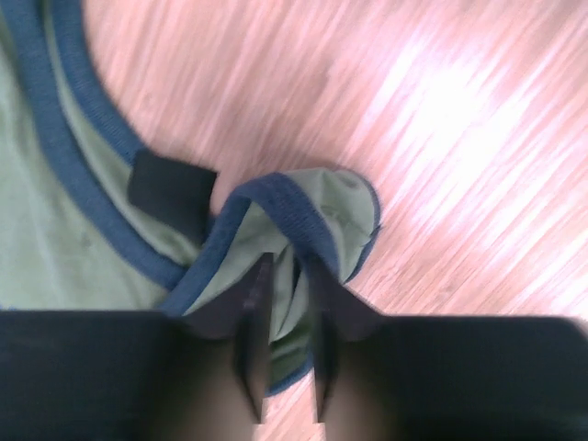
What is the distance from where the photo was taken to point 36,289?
0.683 ft

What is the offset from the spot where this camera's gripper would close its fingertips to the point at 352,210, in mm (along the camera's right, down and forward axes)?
(29, -22, 15)

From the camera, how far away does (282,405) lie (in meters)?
0.229

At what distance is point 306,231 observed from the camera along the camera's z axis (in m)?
0.147

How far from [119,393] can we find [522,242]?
18.9 cm

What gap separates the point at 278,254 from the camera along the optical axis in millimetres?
176

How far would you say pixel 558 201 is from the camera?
6.45 inches

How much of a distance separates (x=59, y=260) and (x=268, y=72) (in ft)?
0.507

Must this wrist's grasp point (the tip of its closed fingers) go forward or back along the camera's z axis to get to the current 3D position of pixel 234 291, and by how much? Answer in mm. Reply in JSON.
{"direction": "back", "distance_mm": 50}

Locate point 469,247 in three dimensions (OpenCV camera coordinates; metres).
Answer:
(0.086, 0.014, 0.177)

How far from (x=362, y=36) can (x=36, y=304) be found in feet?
0.772

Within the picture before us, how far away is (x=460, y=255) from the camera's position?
0.179m

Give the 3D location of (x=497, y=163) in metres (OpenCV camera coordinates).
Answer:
(0.091, -0.025, 0.161)

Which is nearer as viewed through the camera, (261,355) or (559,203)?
(261,355)

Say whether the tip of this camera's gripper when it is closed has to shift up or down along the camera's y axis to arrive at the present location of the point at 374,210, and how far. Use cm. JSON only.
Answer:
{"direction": "up", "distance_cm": 2.2}

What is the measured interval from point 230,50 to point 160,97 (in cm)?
4.1

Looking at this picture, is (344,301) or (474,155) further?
(474,155)

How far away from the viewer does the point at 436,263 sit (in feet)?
0.596

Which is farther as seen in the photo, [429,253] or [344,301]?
[429,253]

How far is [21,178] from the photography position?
18.1cm

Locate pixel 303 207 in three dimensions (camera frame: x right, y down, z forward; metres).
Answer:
(0.003, -0.005, 0.148)

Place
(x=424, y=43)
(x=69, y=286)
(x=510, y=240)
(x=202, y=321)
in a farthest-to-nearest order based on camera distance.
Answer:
(x=69, y=286) > (x=510, y=240) > (x=424, y=43) > (x=202, y=321)

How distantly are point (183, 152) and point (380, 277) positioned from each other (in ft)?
0.391

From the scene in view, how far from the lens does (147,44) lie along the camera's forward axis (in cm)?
16.2

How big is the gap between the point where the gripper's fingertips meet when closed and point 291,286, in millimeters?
33

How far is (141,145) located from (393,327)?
0.173 metres

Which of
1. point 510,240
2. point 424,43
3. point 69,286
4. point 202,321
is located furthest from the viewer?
point 69,286
